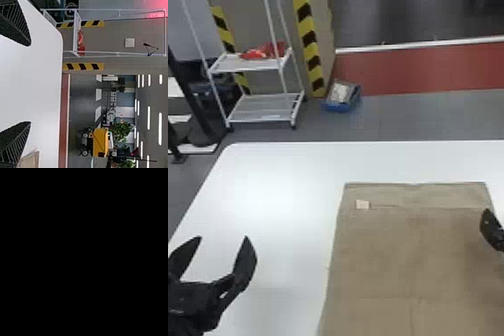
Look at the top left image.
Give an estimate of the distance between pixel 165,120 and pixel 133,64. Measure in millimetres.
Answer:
Somewhere around 4369 millimetres.
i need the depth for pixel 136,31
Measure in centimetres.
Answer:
Roughly 205.9 centimetres from the viewpoint.
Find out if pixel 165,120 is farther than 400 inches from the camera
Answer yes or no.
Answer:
No.
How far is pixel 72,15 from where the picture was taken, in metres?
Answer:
Roughly 2.326 metres from the viewpoint.
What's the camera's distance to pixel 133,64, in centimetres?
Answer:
Maybe 204.2 centimetres.
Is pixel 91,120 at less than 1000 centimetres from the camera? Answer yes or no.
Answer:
Yes.
